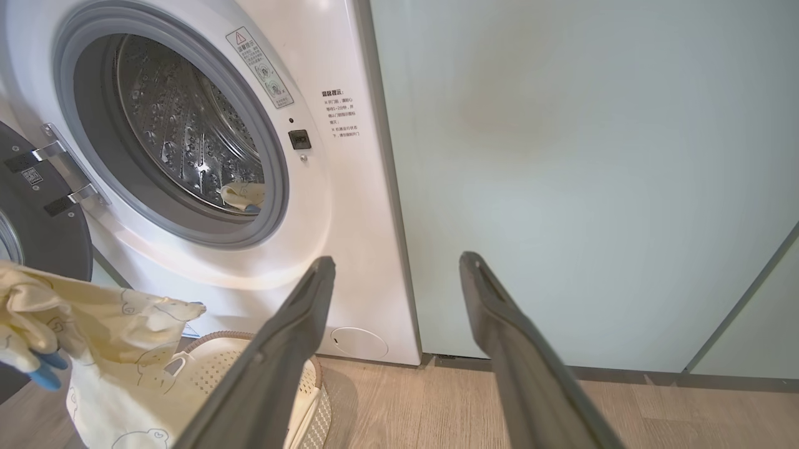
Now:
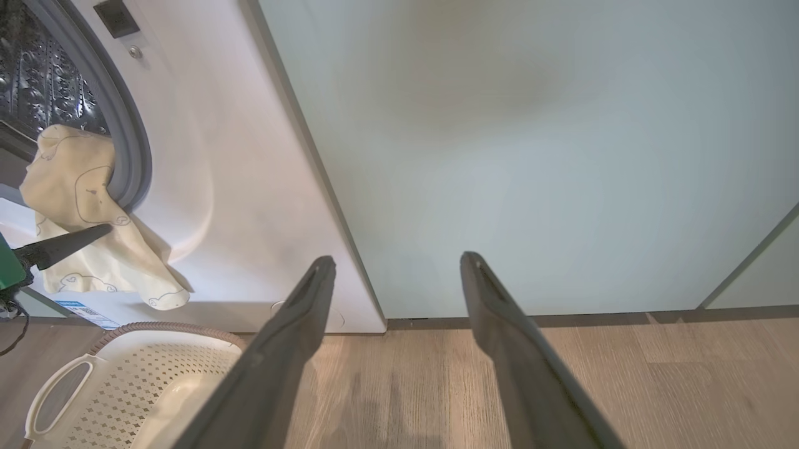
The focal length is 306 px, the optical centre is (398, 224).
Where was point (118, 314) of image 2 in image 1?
[200, 323]
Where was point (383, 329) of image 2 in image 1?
[418, 362]
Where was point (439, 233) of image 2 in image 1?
hidden
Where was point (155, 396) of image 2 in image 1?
hidden
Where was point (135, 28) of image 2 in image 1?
[308, 146]
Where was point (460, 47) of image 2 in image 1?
[504, 181]
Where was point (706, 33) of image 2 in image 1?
[654, 186]
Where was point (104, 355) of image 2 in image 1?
[194, 354]
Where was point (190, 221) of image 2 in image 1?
[295, 258]
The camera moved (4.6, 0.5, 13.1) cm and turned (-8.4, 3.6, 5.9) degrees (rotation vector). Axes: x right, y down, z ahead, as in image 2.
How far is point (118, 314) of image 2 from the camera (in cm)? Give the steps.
In image 1: (200, 323)
Lens distortion: too large to triangulate
Depth by eye ≈ 52.0 cm
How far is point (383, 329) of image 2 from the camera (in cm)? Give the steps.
In image 1: (418, 362)
Lens distortion: small
Corrected for the turn = (418, 362) rotated by (8.4, -3.6, -5.9) degrees = (409, 309)
Disparity in x = 409 - 383 = 26 px
Pixels from centre = 409 - 398 = 11 px
Depth = (focal length · move right - pixels from centre · move ahead) / disparity = (306 · 4.6 - 11 · 13.1) / 26 = (1407.6 - 144.1) / 26 = 1263.5 / 26 = 48.6 cm
